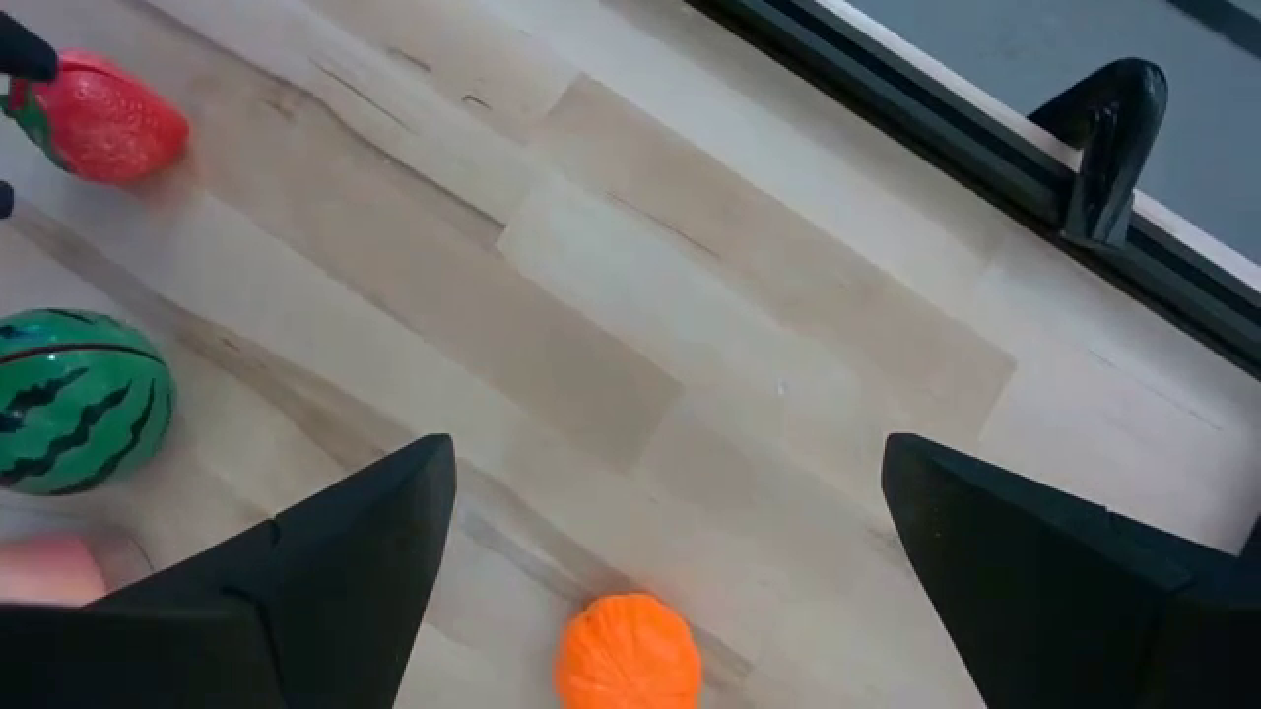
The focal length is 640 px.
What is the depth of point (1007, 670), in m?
0.082
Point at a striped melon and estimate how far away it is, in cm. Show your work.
Location: (73, 400)
Edges: (87, 312), (87, 489)
Apparent size = 489 - 312 = 177 px
Real size ≈ 6.1 cm
Depth = focal length × real size / apparent size = 640 × 6.1 / 177 = 22.1 cm
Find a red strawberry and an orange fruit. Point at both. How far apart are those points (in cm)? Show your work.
Red strawberry: at (109, 119), depth ≈ 22.9 cm
Orange fruit: at (631, 650), depth ≈ 21.6 cm
Gap in the image plane ≈ 26.4 cm
Depth gap = 22.9 - 21.6 = 1.3 cm
Straight-line distance = √(gap in the image plane² + depth gap²) = √(26.4² + 1.3²) = 26.4 cm
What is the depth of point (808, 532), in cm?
25.5
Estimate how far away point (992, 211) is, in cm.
27.5
